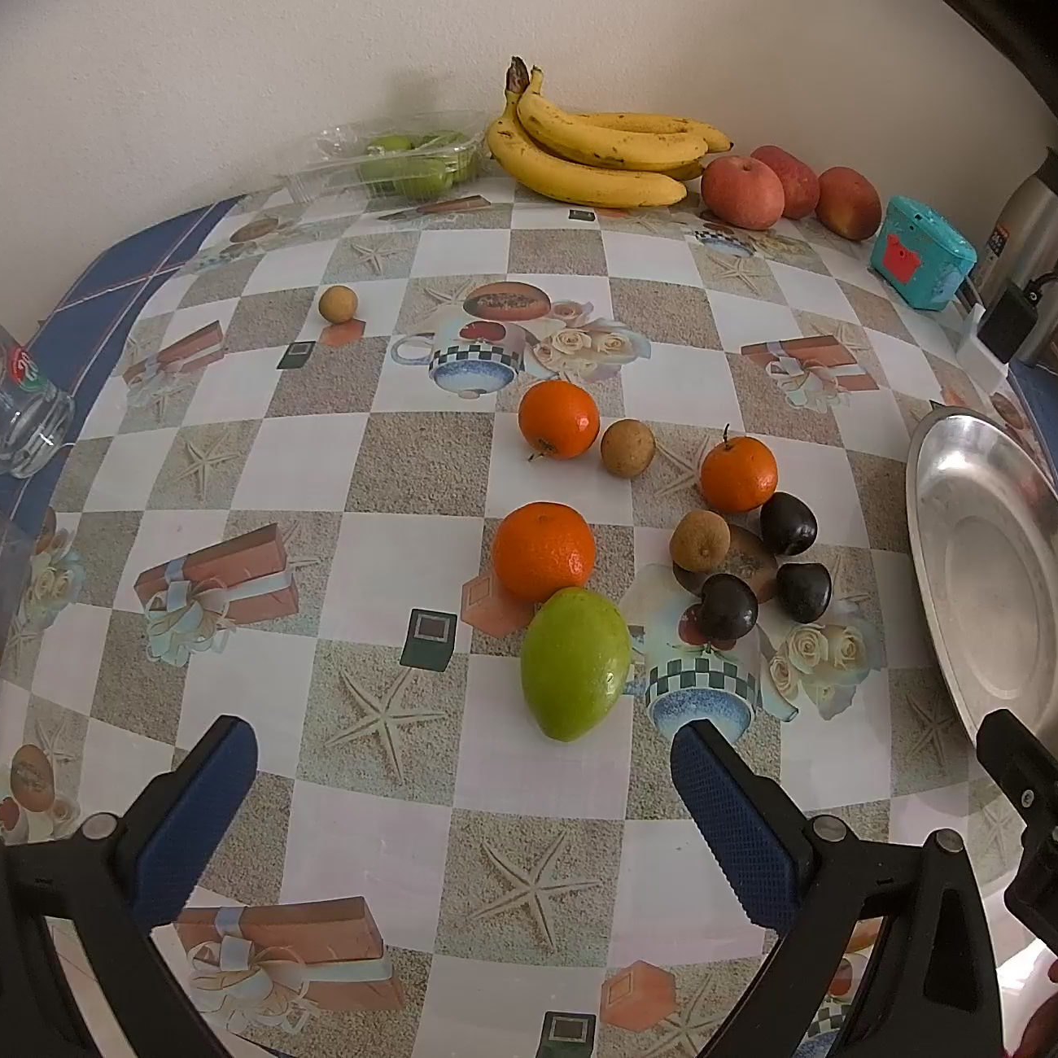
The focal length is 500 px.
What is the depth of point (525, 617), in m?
0.20
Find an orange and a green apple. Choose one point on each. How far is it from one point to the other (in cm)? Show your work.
Orange: pixel (543, 548), depth ≈ 17.6 cm
Green apple: pixel (574, 659), depth ≈ 15.8 cm
Difference across the image ≈ 3.7 cm
Depth difference = 17.6 - 15.8 = 1.8 cm
Total distance = sqrt(difference across the image^2 + depth difference^2) = sqrt(3.7^2 + 1.8^2) = 4.1 cm
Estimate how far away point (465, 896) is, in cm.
15.9
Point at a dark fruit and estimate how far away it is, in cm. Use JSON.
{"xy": [787, 523], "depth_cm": 17.7}
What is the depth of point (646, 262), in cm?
27.2
